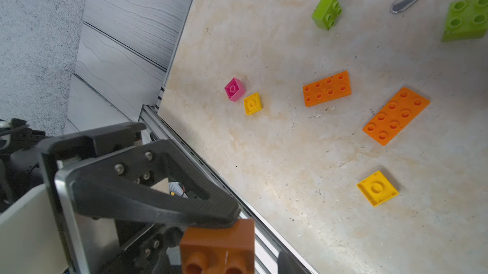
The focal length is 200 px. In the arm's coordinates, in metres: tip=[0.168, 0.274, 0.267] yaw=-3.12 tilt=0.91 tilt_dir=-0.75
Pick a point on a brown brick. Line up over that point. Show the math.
Brown brick: pixel (217, 266)
Spot straight below the gripper: (225, 258)
Gap right in the image ≈ 0.006 m, after correcting for the viewing angle (in raw pixels, the point is left of the landing spot)
Gap up in the image ≈ 0.002 m
Image right, in the arm's axes = (cos(yaw), sin(yaw)) = (cos(-3.12), sin(-3.12)) = (-1.000, -0.022)
Image up, in the arm's axes = (-sin(yaw), cos(yaw)) = (0.022, -1.000)
Move = gap right × image right + gap up × image up = 0.006 × (-1.000, -0.022) + 0.002 × (0.022, -1.000) = (-0.006, -0.002) m
New position = tip + move = (0.168, 0.274) + (-0.006, -0.002) = (0.162, 0.272) m
Distance to move = √((-0.006)² + (-0.002)²) = 0.006 m
Lined up to begin with (within 0.02 m)? 0.006 < 0.02, so yes
